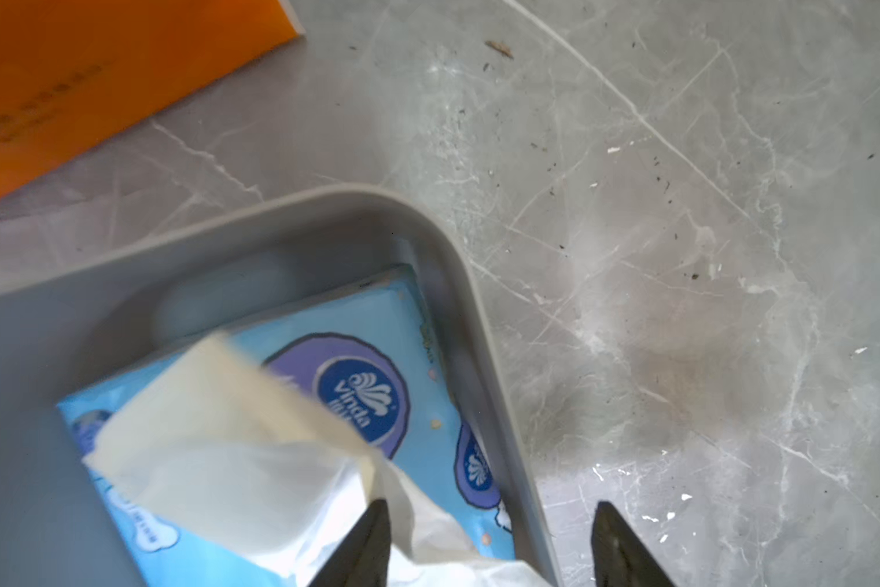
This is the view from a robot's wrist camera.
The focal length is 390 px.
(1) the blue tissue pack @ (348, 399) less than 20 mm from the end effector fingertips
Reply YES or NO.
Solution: NO.
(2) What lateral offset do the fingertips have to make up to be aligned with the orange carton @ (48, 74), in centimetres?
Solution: Roughly 10.9 cm to the left.
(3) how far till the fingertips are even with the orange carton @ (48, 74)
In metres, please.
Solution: Something like 0.047 m.
